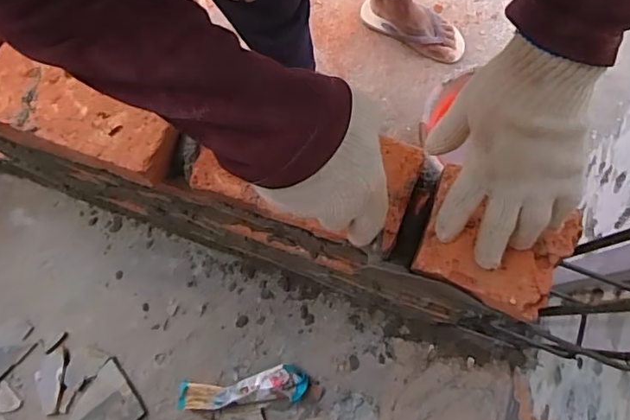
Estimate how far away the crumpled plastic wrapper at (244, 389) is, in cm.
96.8
